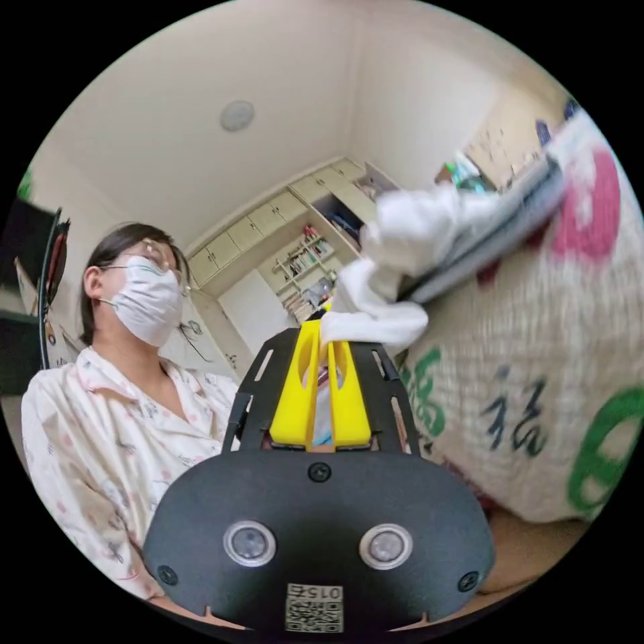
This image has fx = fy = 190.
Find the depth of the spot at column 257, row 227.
336.2 cm
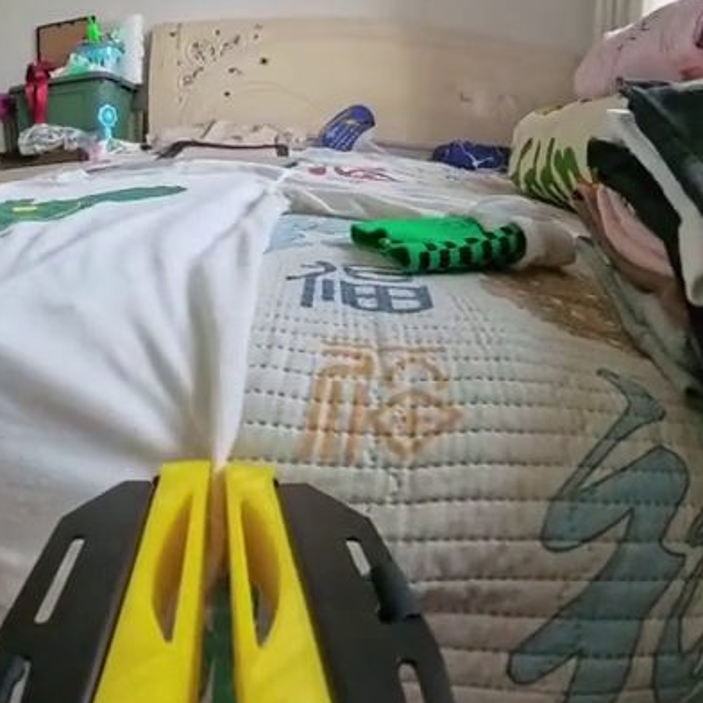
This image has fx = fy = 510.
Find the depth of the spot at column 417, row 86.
284.9 cm
